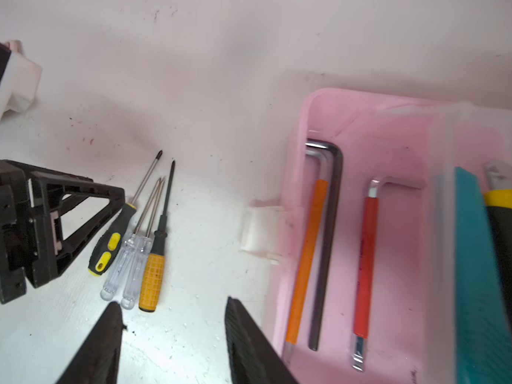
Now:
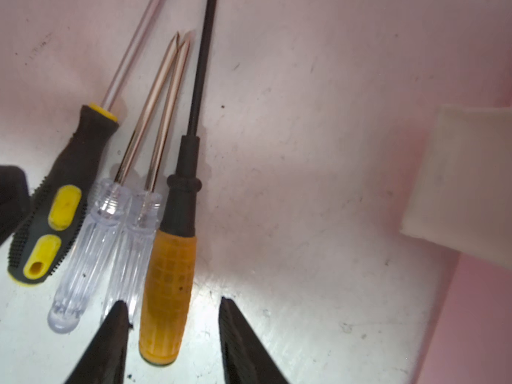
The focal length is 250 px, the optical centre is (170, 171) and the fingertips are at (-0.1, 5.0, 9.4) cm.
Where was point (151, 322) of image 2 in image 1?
[144, 290]
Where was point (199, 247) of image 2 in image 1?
[166, 263]
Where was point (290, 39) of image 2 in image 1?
[202, 180]
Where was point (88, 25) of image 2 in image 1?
[126, 173]
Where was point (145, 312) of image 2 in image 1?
[142, 286]
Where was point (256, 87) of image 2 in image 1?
[190, 197]
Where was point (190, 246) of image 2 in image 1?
[162, 259]
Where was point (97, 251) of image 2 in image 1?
[124, 261]
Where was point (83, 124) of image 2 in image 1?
[123, 210]
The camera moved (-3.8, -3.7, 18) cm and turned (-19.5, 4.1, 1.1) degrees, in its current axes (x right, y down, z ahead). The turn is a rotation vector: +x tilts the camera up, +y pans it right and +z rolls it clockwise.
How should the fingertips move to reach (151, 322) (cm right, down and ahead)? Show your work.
In image 1: (144, 290)
Lens distortion: small
Without the rotation = (144, 290) rotated by (19.5, -4.1, -1.1) degrees = (130, 198)
Disparity in y = 198 - 322 = -124 px
Pixels from centre = 198 - 171 = 27 px
Depth = (focal length * move down - pixels from centre * move ahead) / disparity = (250 * (-3.7) - 27 * 18) / (-124) = (-925 - 486) / (-124) = -1411 / (-124) = 11.4 cm
Right of the camera: about -0.8 cm
Down from the camera: about 6.4 cm
Offset = (right, down, depth) - fingertips = (-0.8, 6.4, 11.4) - (-0.1, 5.0, 9.4) = (-0.7, 1.4, 2.0) cm
Would the fingertips close on that exact spot? no
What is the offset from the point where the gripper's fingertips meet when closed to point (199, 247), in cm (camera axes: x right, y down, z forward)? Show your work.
In image 1: (166, 263)
Lens distortion: small, but non-square pixels can throw off triangulation
Depth by eye: about 12.5 cm
Right of the camera: about 1.5 cm
Down from the camera: about 3.6 cm
Offset = (right, down, depth) - fingertips = (1.5, 3.6, 12.5) - (-0.1, 5.0, 9.4) = (1.6, -1.4, 3.1) cm
Would the fingertips close on that exact spot? no
